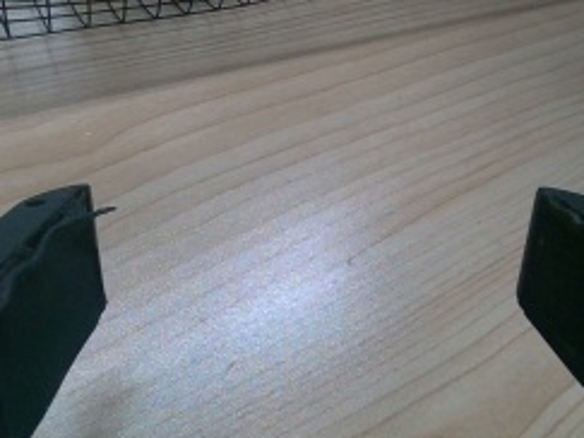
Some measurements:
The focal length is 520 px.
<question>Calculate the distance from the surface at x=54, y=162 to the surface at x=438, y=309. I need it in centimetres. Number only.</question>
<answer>12.5</answer>
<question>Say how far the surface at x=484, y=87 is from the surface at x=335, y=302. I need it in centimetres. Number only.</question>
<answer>13.4</answer>
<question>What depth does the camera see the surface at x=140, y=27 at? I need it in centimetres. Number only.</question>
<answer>20.1</answer>
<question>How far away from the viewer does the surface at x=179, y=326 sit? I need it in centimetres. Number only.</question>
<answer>13.7</answer>
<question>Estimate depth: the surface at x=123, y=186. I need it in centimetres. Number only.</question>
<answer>15.8</answer>
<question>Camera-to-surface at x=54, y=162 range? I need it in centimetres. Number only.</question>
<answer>15.7</answer>
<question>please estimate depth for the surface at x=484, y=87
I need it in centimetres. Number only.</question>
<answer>23.1</answer>
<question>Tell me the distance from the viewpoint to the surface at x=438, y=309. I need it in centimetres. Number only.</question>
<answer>15.9</answer>
